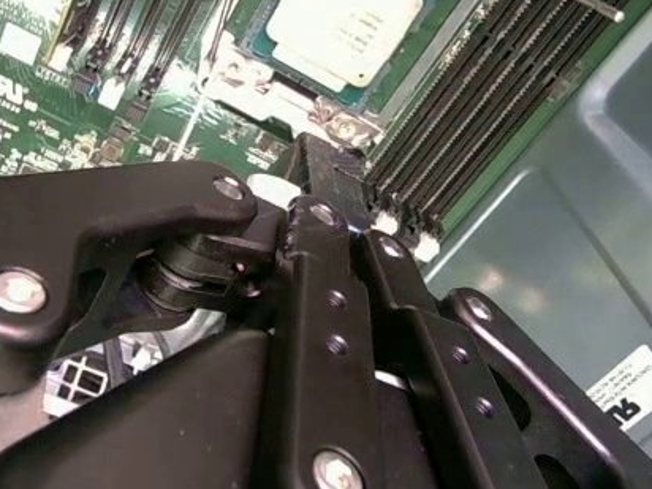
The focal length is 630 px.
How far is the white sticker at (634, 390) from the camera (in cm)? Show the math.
Physical span ≈ 1.4 cm
Endpoints: (616, 368), (651, 411)
Span in the image = √((651 − 616)² + (411 − 368)²) = 55 px
Depth = focal length × physical span / span in the image = 630 × 1.4 / 55 = 16.0 cm
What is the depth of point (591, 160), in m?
0.210
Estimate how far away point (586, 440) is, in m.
0.097
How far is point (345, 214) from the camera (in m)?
0.139
